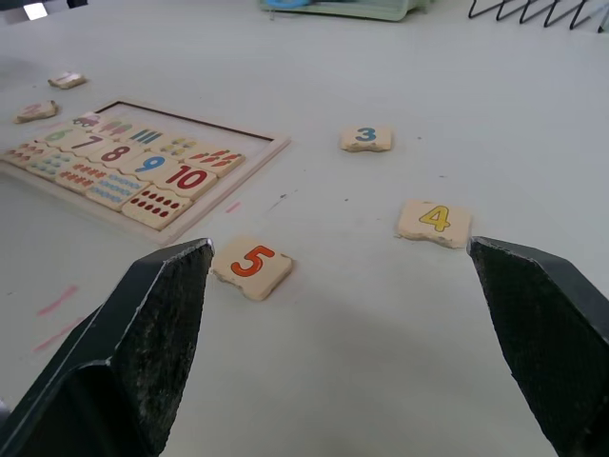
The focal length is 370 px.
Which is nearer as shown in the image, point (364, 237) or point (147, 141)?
point (364, 237)

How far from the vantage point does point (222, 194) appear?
234 millimetres

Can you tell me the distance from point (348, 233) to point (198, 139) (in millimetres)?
151

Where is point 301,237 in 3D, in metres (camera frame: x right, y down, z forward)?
(-0.001, 0.006, 0.201)

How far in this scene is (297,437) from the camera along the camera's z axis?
0.126 m

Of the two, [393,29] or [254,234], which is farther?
[393,29]

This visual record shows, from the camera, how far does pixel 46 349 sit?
16.0 cm

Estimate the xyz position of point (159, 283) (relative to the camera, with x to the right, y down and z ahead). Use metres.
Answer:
(-0.027, 0.011, 0.070)

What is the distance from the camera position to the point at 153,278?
2.75 inches

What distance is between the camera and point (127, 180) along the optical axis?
0.247m

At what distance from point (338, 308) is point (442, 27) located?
438 millimetres

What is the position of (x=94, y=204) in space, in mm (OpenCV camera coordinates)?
(-132, -14, 234)

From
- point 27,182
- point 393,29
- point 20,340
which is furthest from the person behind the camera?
point 393,29

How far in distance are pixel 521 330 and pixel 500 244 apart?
2.1 centimetres

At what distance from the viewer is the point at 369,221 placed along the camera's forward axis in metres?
0.207

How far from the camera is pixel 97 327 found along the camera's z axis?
60mm

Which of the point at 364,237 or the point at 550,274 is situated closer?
the point at 550,274

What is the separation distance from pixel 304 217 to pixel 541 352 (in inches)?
5.98

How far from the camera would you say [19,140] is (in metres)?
0.317

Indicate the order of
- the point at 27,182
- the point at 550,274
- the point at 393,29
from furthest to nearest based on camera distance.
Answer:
the point at 393,29 → the point at 27,182 → the point at 550,274

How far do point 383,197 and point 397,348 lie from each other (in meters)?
0.099

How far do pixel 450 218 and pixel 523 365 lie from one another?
12.8cm

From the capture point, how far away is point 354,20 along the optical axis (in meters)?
0.505
